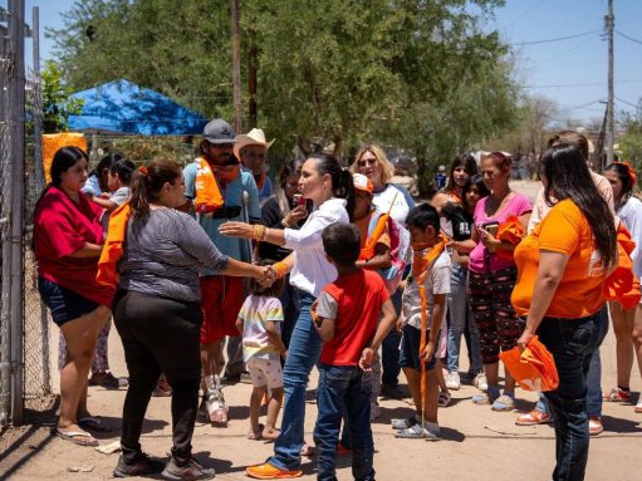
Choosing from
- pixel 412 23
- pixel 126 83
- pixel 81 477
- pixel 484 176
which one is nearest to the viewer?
pixel 81 477

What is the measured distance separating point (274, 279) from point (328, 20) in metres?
17.5

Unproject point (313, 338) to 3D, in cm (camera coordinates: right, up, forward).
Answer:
(-4, -54, 539)

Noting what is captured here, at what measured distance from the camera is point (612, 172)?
7.17 meters

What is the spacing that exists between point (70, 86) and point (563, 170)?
2423 centimetres

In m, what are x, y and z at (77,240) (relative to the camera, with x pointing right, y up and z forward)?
(-1.47, 0.00, 5.83)

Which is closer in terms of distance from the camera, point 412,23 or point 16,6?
point 16,6

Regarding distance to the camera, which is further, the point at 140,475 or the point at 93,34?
the point at 93,34

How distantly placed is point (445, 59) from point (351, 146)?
12.5 ft

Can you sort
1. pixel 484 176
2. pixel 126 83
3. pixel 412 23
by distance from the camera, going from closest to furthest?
pixel 484 176, pixel 126 83, pixel 412 23

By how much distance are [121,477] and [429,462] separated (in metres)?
1.86

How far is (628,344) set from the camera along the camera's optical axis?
7351 millimetres

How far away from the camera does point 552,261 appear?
4752 mm

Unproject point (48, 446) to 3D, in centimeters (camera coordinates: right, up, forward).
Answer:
(-171, -129, 604)

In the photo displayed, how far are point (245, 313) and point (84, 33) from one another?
952 inches

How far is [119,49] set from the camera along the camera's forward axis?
26.6 meters

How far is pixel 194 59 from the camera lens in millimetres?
24705

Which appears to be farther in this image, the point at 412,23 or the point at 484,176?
the point at 412,23

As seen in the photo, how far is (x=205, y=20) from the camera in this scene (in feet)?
81.6

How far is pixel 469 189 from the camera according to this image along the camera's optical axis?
25.6 ft

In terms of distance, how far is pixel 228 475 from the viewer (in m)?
5.63

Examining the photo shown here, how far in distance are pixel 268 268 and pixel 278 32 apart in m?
17.3

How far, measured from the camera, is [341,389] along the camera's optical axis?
5077 millimetres
